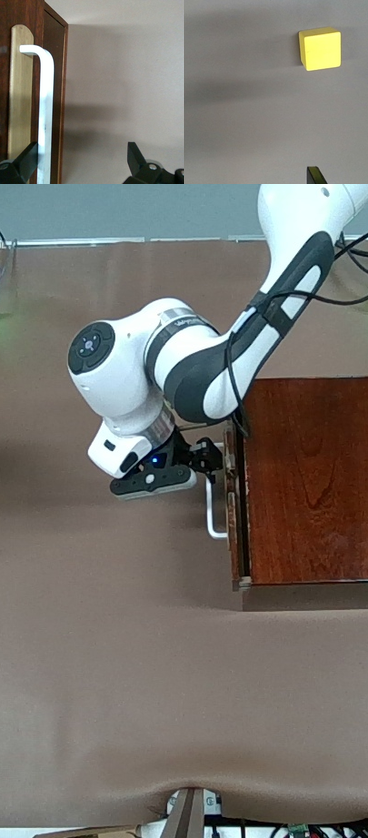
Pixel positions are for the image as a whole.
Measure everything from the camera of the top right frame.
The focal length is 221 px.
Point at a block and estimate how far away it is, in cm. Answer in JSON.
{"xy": [319, 49], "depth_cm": 30.6}
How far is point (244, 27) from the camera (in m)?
0.340
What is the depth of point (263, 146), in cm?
43.3
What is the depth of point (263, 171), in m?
0.460
